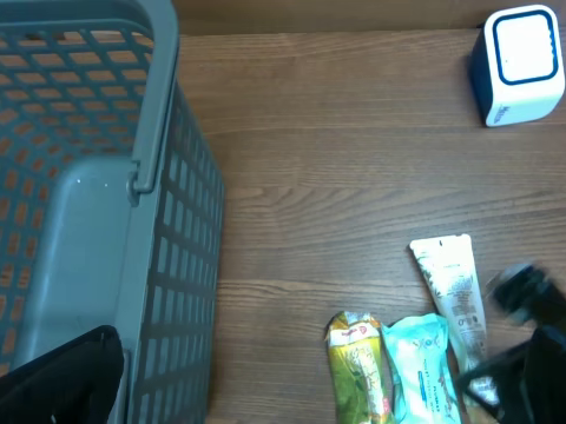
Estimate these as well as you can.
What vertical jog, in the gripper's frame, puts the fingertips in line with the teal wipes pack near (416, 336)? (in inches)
9.5 inches down

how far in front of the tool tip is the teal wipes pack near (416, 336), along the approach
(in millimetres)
254 millimetres

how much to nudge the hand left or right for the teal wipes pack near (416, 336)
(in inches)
4.4 inches right

